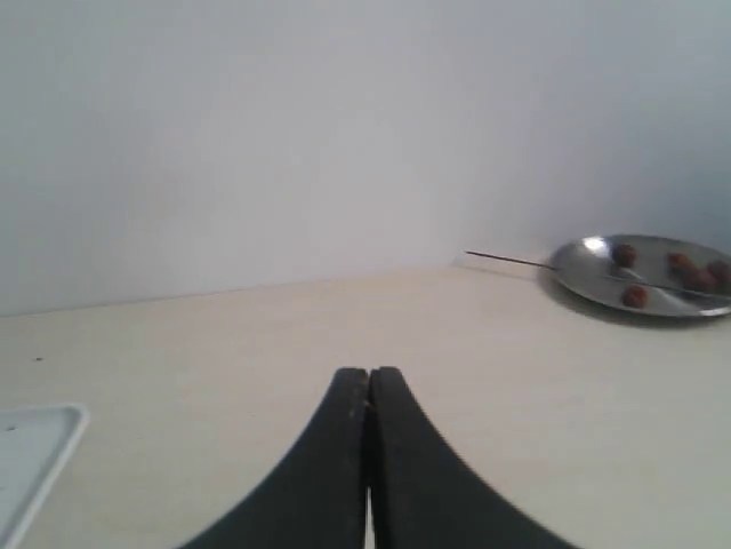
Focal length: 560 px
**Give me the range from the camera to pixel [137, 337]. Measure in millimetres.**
The camera is 588 mm from pixel [137, 337].

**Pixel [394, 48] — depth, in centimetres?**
It's roughly 58.6 cm from the lens.

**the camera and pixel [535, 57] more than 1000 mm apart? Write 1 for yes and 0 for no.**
0

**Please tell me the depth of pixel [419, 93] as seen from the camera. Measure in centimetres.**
60.9 cm or so.

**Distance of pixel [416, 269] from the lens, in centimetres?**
It's about 70.3 cm away.

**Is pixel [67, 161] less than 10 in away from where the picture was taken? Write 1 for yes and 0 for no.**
0

